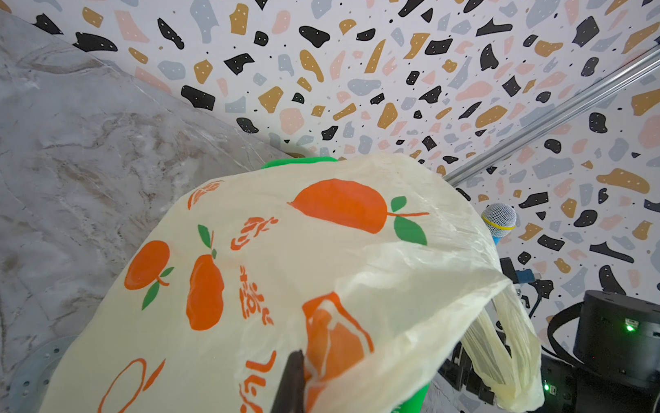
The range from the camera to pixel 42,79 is 30.4cm.
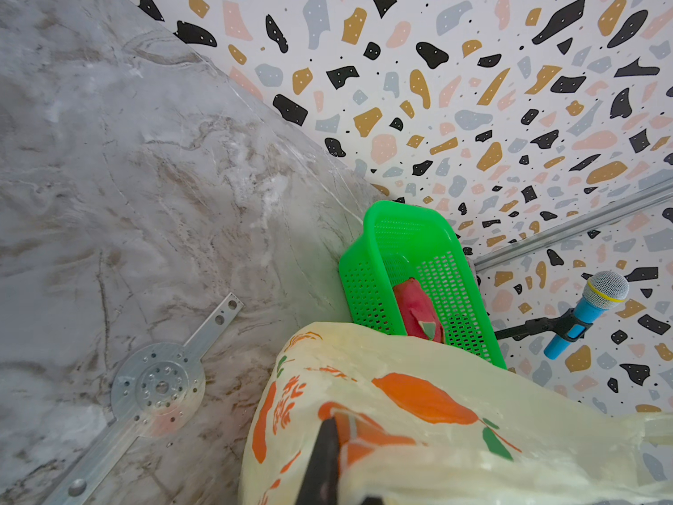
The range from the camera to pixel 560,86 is 46.9cm.
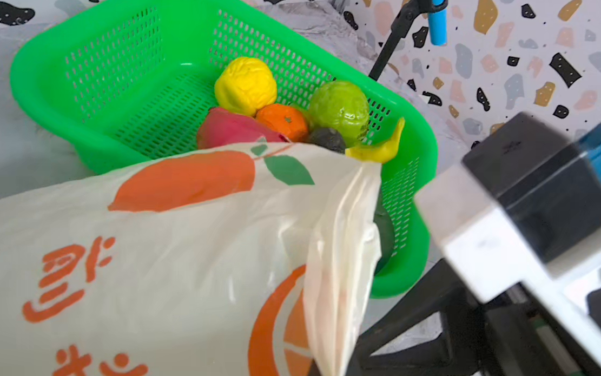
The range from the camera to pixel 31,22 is 47.1cm.
